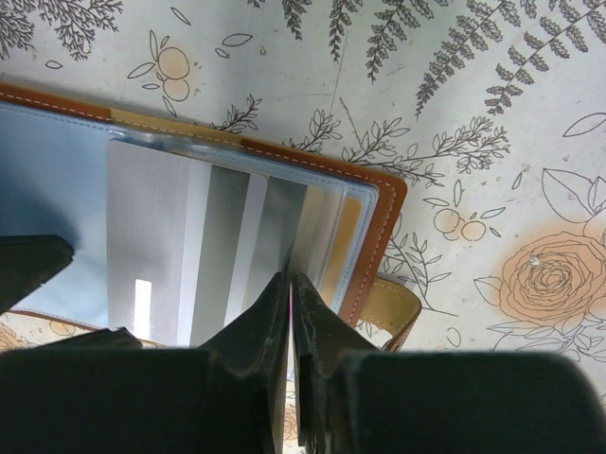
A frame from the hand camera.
[INFO] est. distance the surface at <269, 200> to the surface at <381, 340> (inches): 3.1
[INFO] the surface at <176, 292> distance from viewpoint (inches): 6.3
[INFO] real distance the surface at <347, 220> to the surface at <500, 315> (inches): 3.0
[INFO] the surface at <274, 163> depth from viewpoint (inches): 5.3
